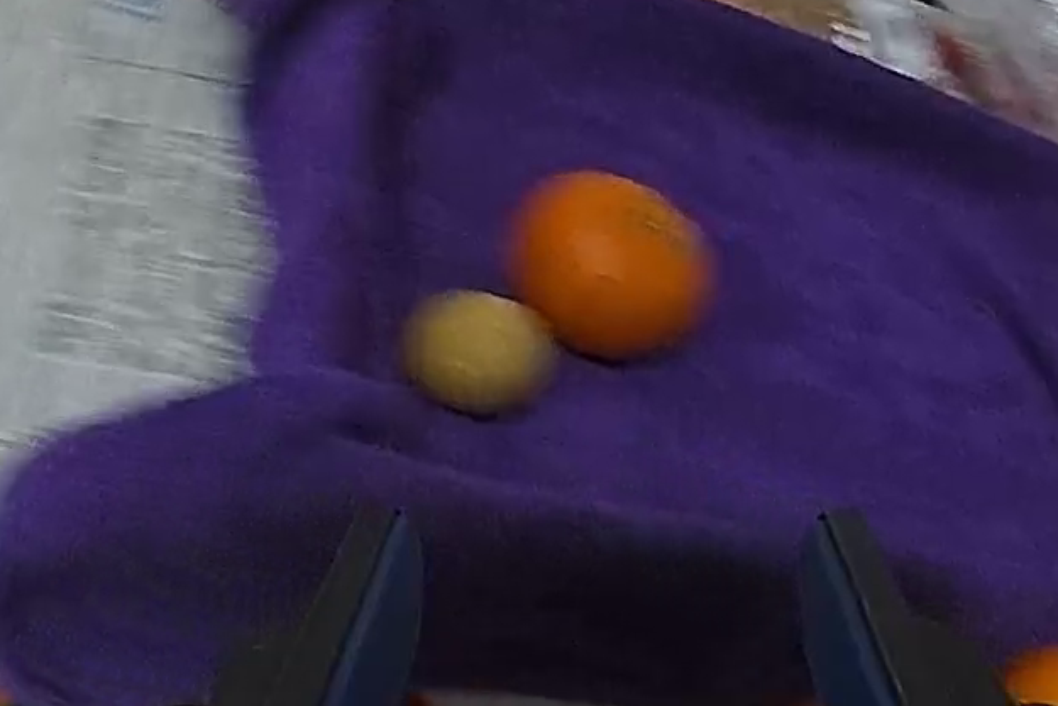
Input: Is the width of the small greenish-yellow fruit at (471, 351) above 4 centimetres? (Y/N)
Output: N.
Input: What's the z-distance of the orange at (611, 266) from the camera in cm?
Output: 21.2 centimetres.
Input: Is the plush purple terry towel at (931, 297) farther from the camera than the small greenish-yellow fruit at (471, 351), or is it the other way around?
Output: The plush purple terry towel.
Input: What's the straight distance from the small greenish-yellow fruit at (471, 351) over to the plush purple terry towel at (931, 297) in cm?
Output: 17.6 centimetres.
